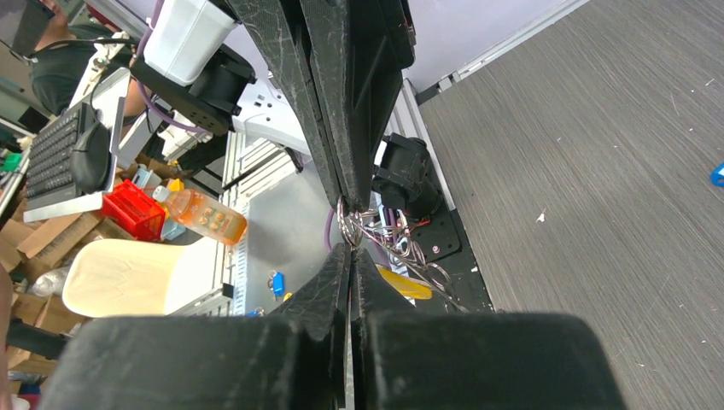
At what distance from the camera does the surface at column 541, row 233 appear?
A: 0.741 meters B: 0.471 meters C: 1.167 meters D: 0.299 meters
B

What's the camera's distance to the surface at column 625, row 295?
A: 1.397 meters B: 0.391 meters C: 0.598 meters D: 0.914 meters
B

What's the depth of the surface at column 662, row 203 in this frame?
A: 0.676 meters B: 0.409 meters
B

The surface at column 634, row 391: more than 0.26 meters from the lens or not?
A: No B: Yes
B

